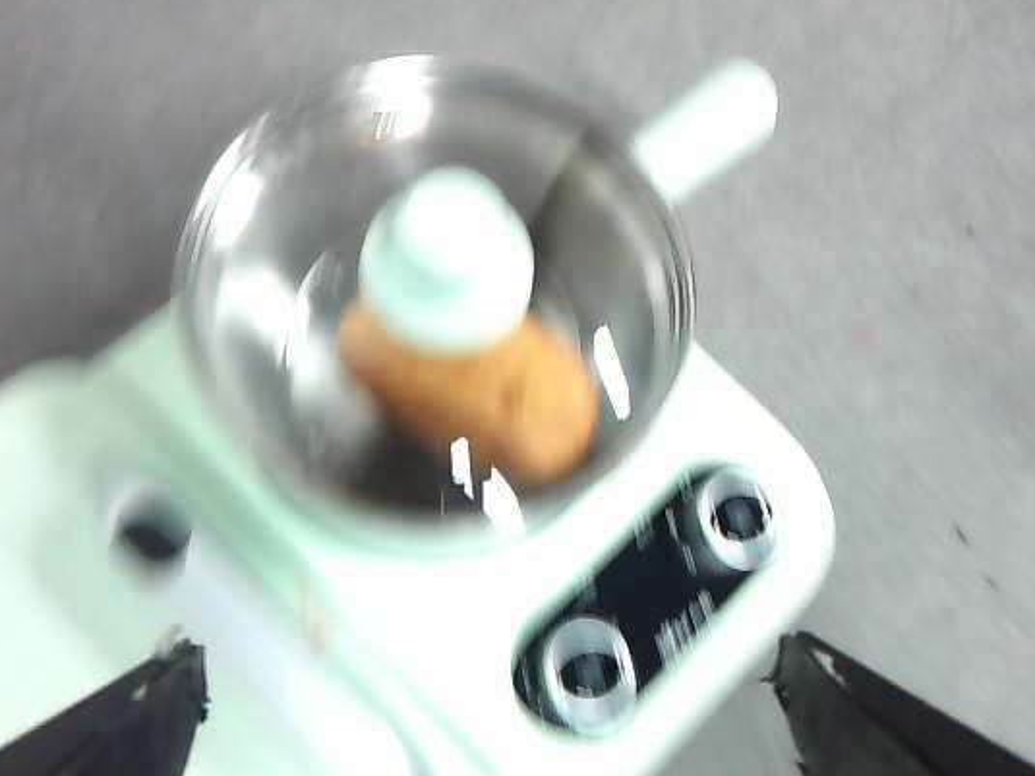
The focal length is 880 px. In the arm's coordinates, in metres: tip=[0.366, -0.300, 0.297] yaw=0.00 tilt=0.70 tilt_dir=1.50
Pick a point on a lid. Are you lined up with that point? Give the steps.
Lid: at (434, 277)
Going straight down, the gripper lands at: (463, 727)
Offset right in the image ≈ -0.012 m
Offset up in the image ≈ 0.110 m
Image right, in the arm's axes = (cos(yaw), sin(yaw)) = (cos(0.00), sin(0.00)) = (1.000, 0.000)
Image up, in the arm's axes = (-sin(yaw), cos(yaw)) = (0.000, 1.000)
Move = offset right × image right + offset up × image up = -0.012 × (1.000, 0.000) + 0.110 × (0.000, 1.000) = (-0.012, 0.110) m
Goal = tip + move = (0.366, -0.300) + (-0.012, 0.110) = (0.354, -0.190) m
Length of the move = √((-0.012)² + 0.110²) = 0.111 m
Lined up (within 0.02 m)? 0.111 ≥ 0.02, so no
